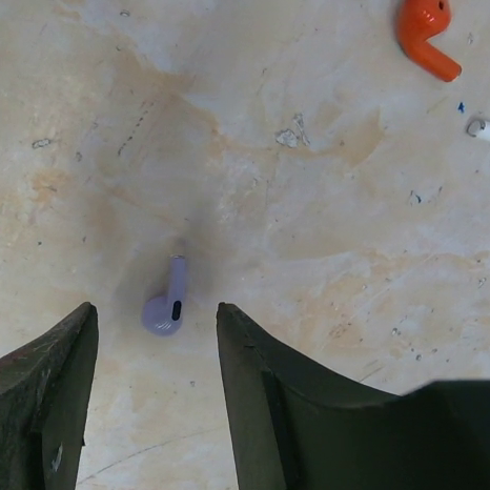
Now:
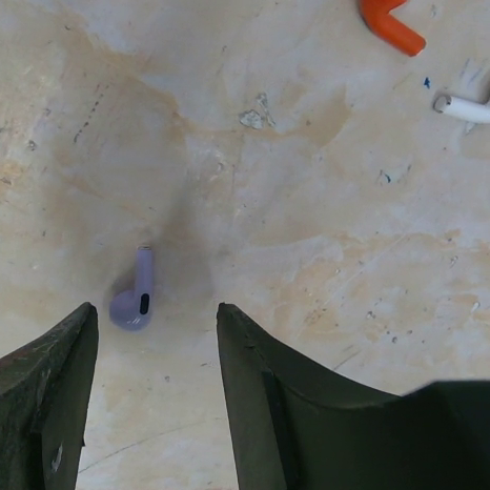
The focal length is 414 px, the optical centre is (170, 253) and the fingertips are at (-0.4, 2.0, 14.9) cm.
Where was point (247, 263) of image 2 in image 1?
[276, 275]
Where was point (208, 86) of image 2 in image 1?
[247, 106]
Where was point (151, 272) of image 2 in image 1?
[183, 280]
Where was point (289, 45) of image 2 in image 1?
[327, 69]
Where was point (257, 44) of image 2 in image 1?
[295, 67]
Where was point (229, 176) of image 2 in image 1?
[263, 191]
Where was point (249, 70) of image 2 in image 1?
[287, 92]
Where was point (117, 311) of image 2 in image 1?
[148, 316]
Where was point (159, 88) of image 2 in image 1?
[200, 107]
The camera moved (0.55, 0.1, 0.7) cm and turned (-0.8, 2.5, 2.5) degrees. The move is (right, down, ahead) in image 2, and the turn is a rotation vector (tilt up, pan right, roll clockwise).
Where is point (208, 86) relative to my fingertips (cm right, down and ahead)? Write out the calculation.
In image 1: (247, 106)
Lens distortion: small
Corrected for the turn = (247, 106) rotated by (0.8, -2.5, -2.5) degrees = (222, 98)
Parallax in x = 222 − 208 = 14 px
Pixels from centre = 222 − 170 = 52 px
Depth = (focal length × move right − pixels from centre × move ahead) ÷ parallax = (414 × 0.55 − 52 × 0.7) ÷ 14 = (227.7 − 36.4) ÷ 14 = 191.3 ÷ 14 = 13.7 cm
Right of the camera = (x − centre x) × depth ÷ focal length = (208 − 170) × 13.7 ÷ 414 = 1.3 cm
Down from the camera = (y − centre y) × depth ÷ focal length = (86 − 253) × 13.7 ÷ 414 = -5.5 cm
From the fingertips = (right, down, depth) − fingertips = (1.3, -5.5, 13.7) − (-0.4, 2.0, 14.9) = (1.7, -7.5, -1.2) cm
Between the fingers? no
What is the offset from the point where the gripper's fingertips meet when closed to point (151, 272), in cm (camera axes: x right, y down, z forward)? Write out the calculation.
In image 1: (183, 280)
Lens distortion: small
Corrected for the turn = (183, 280) rotated by (0.8, -2.5, -2.5) degrees = (166, 274)
Parallax in x = 166 − 151 = 15 px
Pixels from centre = 166 − 170 = -4 px
Depth = (focal length × move right − pixels from centre × move ahead) ÷ parallax = (414 × 0.55 − (-4) × 0.7) ÷ 15 = (227.7 − (-2.8)) ÷ 15 = 230.5 ÷ 15 = 15.4 cm
Right of the camera = (x − centre x) × depth ÷ focal length = (151 − 170) × 15.4 ÷ 414 = -0.7 cm
Down from the camera = (y − centre y) × depth ÷ focal length = (272 − 253) × 15.4 ÷ 414 = 0.7 cm
From the fingertips = (right, down, depth) − fingertips = (-0.7, 0.7, 15.4) − (-0.4, 2.0, 14.9) = (-0.3, -1.3, 0.5) cm
Between the fingers? maybe
